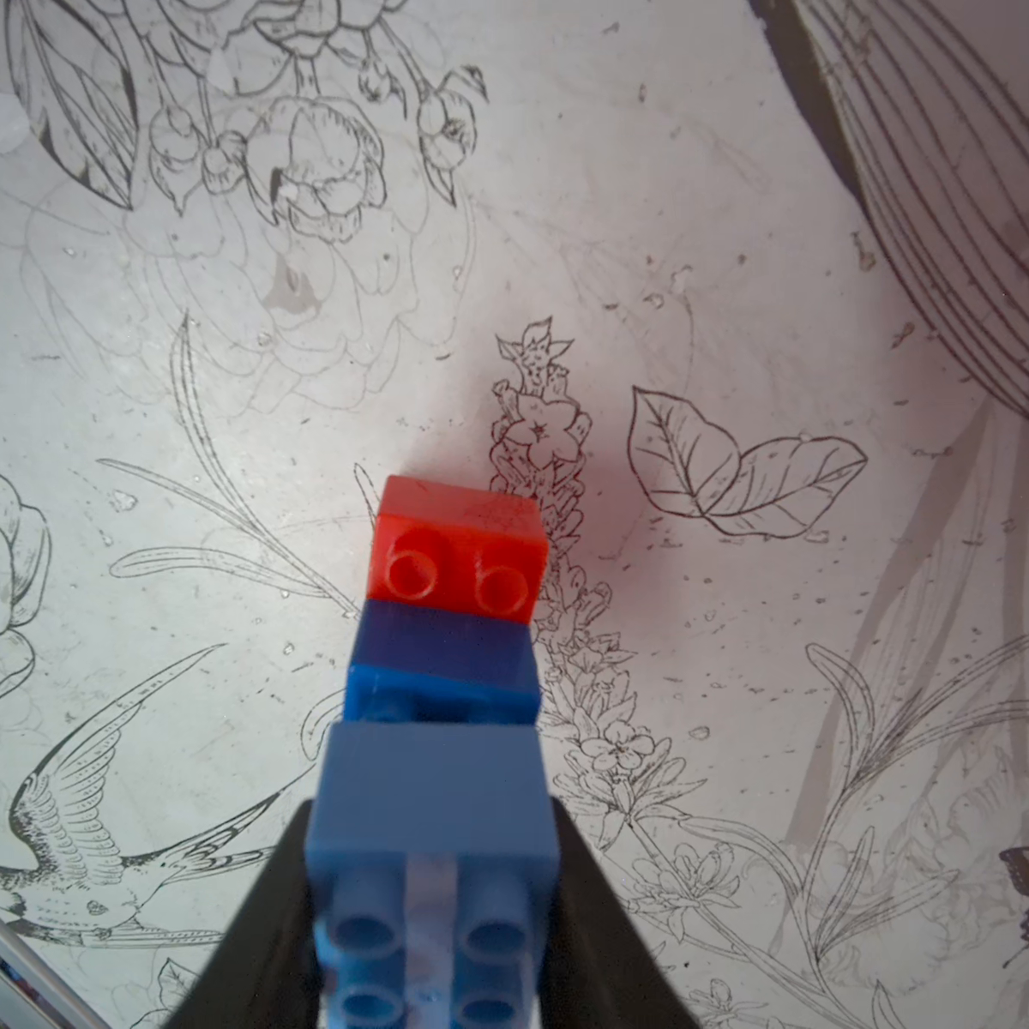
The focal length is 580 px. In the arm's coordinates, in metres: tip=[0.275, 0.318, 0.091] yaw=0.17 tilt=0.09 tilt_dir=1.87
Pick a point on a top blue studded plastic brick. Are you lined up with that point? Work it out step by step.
Top blue studded plastic brick: pixel (435, 803)
Where the gripper would land: (432, 835)
Offset right in the picture ≈ 0.000 m
Offset up in the picture ≈ 0.020 m
Picture right, in the arm's axes = (cos(yaw), sin(yaw)) = (cos(0.17), sin(0.17)) = (0.986, 0.169)
Picture up, in the arm's axes = (-sin(yaw), cos(yaw)) = (-0.169, 0.986)
Move = offset right * picture right + offset up * picture up = 0.000 * (0.986, 0.169) + 0.020 * (-0.169, 0.986) = (-0.003, 0.020) m
Goal = tip + move = (0.275, 0.318) + (-0.003, 0.020) = (0.272, 0.338) m
Distance to move = sqrt((-0.003)^2 + 0.020^2) = 0.02022 m
Lined up (within 0.02 m)? 0.02022 >= 0.02, so no
